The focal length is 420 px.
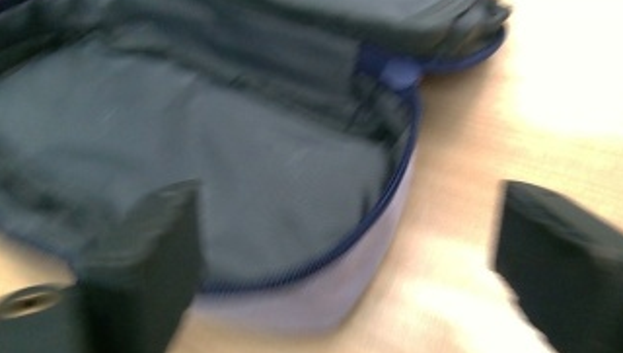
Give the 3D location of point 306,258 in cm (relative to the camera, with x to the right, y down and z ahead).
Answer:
(-0.2, 3.0, 15.6)

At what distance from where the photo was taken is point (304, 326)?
147 mm

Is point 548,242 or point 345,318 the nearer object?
point 548,242

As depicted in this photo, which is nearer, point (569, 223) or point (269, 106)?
point (569, 223)

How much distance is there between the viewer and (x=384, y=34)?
16.0 cm

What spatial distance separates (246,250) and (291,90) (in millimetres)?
75

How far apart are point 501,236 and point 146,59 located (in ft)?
0.646

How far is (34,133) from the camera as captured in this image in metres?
0.195

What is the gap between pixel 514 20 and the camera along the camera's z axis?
210 millimetres

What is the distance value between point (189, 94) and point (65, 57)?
82mm

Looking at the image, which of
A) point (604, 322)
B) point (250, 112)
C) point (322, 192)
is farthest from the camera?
point (250, 112)

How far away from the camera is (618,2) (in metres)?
0.206

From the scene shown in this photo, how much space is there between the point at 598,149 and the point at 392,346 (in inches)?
4.49

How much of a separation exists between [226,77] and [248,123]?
0.031 metres

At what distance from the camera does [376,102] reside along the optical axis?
0.175 metres

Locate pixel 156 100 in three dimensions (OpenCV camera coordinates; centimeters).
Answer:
(-7.5, -3.7, 20.6)

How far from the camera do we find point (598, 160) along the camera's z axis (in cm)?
16.5

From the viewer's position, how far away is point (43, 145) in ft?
0.627

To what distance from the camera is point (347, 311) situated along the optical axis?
15.0cm

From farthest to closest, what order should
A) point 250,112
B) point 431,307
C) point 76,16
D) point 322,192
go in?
1. point 76,16
2. point 250,112
3. point 322,192
4. point 431,307

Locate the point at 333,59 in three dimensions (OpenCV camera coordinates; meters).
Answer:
(0.009, -0.048, 0.174)

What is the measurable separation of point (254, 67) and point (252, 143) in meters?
0.039

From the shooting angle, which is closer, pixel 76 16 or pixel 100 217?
pixel 100 217
